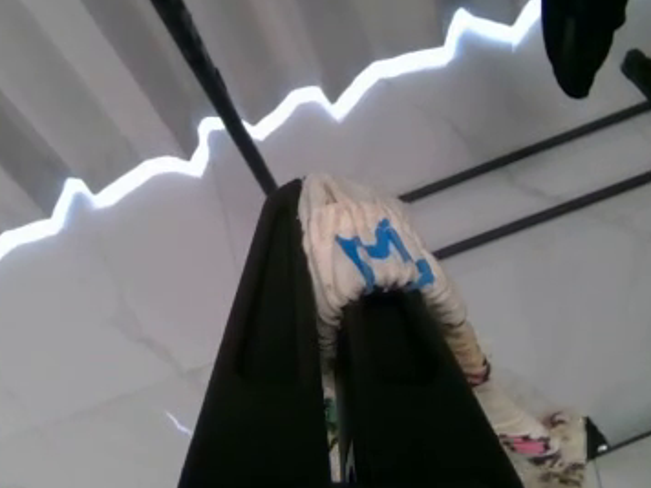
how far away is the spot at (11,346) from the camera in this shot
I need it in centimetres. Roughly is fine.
About 122 cm.

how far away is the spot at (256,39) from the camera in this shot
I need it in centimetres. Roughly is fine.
About 132 cm.

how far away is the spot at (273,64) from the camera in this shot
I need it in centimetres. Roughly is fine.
About 138 cm.

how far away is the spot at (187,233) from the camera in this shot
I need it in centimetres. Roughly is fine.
About 126 cm.

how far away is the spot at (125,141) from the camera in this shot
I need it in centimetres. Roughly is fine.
About 142 cm.

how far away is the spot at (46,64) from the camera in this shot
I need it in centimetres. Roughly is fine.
About 118 cm.

